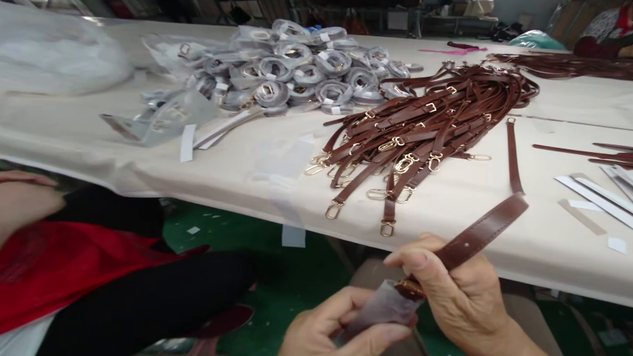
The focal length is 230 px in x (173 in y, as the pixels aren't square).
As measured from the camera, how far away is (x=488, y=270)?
14.0cm

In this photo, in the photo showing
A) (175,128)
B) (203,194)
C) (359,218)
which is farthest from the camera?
(175,128)

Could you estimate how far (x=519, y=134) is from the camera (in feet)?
1.51

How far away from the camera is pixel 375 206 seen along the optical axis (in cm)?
41.2

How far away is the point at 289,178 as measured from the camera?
50.5 cm

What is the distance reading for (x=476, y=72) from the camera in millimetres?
757

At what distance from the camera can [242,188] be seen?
0.55 meters

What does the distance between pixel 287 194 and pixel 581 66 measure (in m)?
1.51

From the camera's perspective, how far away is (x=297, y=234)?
0.57 metres

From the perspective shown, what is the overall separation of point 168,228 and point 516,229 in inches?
60.85

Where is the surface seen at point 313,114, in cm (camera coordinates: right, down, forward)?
(-0.9, -24.7, 70.4)

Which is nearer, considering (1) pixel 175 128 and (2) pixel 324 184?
(2) pixel 324 184

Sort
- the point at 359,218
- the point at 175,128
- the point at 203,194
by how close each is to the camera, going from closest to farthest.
the point at 359,218, the point at 203,194, the point at 175,128

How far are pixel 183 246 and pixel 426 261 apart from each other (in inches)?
55.08

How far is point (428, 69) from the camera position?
92.9 cm

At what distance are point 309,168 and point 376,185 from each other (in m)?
0.16

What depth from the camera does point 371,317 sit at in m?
0.20

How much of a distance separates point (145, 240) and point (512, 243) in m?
1.05

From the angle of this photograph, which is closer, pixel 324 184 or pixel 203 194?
pixel 324 184

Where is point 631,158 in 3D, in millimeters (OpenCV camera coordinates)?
(703, -50, 311)

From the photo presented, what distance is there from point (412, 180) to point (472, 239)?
0.970 ft

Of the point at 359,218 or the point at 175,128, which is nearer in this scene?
the point at 359,218

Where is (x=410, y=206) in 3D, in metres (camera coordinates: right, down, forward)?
(0.161, 0.070, 0.387)
